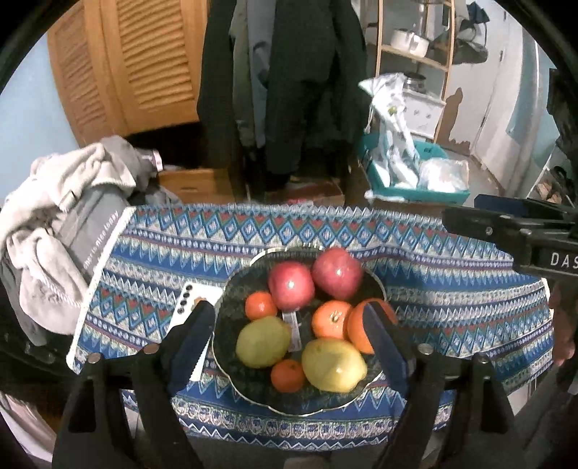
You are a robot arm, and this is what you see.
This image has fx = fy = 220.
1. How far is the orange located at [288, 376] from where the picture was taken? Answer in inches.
Roughly 9.2 in.
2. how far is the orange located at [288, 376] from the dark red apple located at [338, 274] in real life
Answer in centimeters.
I'd say 14.3 cm.
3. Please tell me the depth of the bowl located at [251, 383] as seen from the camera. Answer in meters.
It's about 0.256 m away.
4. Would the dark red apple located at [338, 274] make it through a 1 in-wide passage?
No
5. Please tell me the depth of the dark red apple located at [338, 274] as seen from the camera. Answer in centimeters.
About 27.3 cm.
